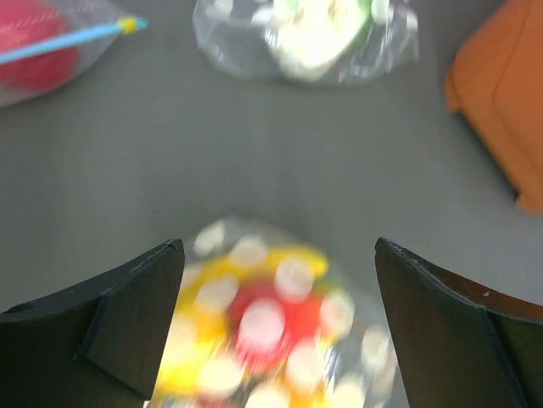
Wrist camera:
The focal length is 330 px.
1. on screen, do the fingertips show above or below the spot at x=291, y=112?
below
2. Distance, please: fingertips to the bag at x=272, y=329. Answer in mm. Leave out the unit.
98
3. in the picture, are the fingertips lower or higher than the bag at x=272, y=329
higher
